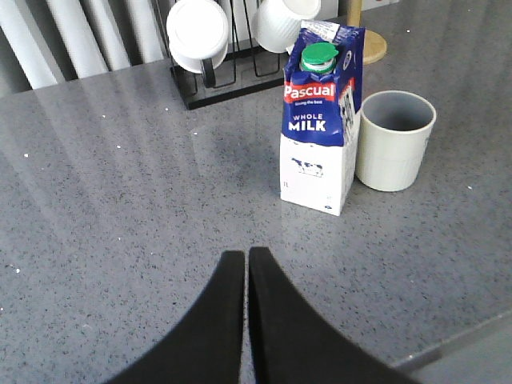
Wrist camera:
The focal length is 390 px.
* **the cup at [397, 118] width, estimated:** 3.0 inches.
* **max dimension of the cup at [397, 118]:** 4.8 inches.
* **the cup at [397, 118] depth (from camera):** 19.4 inches.
